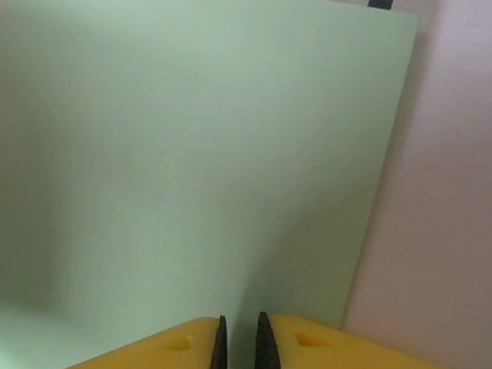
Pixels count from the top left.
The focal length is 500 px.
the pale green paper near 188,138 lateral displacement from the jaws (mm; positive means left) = 11
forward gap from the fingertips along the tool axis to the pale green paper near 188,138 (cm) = 2.4
